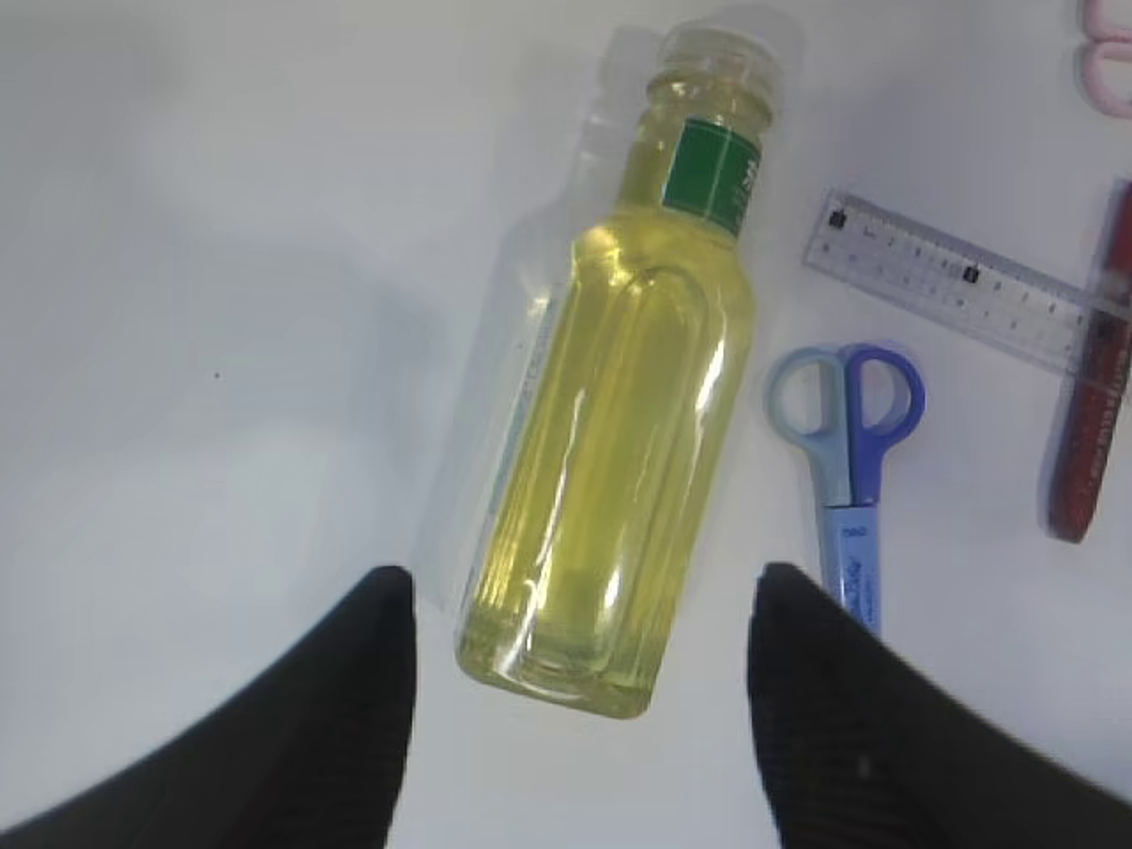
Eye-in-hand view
Operator: With x set to the bottle at (x=604, y=485)'s center column, would img[:, x:] contain the blue scissors's center?
Robot: Yes.
Operator: If a spotlight sweeping sideways lit the bottle at (x=604, y=485) first and then the blue scissors, which way was it moving, left or right?
Robot: Right.
